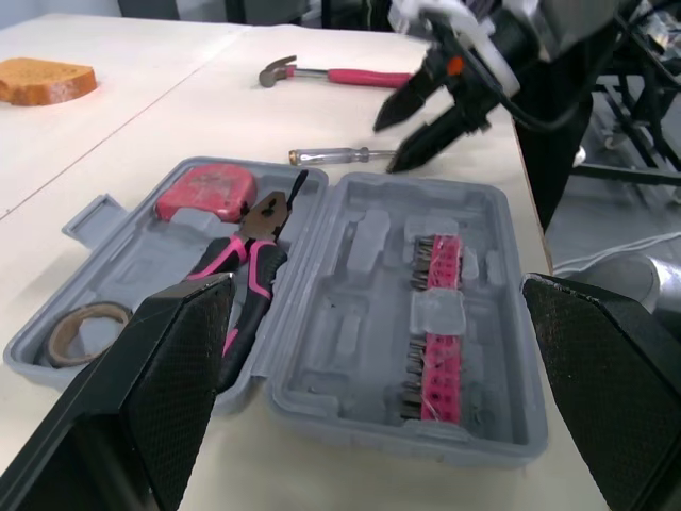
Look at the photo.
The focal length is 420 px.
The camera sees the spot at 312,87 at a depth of 494mm.
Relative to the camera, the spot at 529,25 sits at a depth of 284mm.
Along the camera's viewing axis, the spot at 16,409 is 192mm out.
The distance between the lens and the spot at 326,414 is 178mm.
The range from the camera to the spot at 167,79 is 523mm.
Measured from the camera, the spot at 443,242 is 261mm away.
